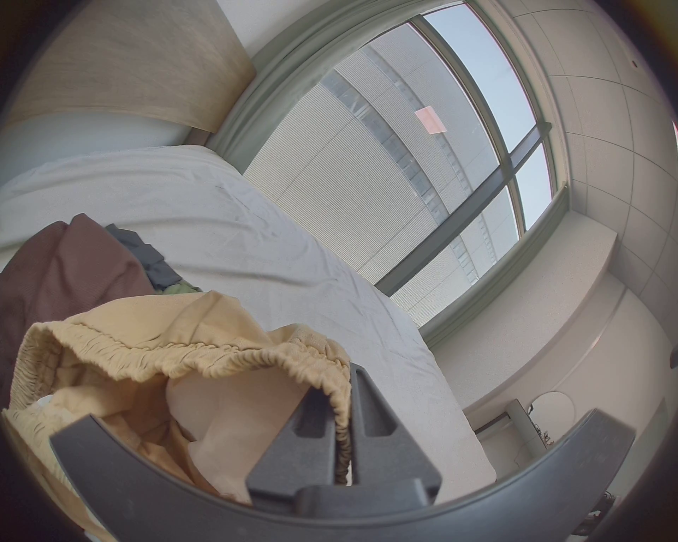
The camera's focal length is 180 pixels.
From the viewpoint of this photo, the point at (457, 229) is 1.261 m away.
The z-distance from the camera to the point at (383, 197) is 1.203 m.
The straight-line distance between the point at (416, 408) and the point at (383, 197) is 1.209 m.
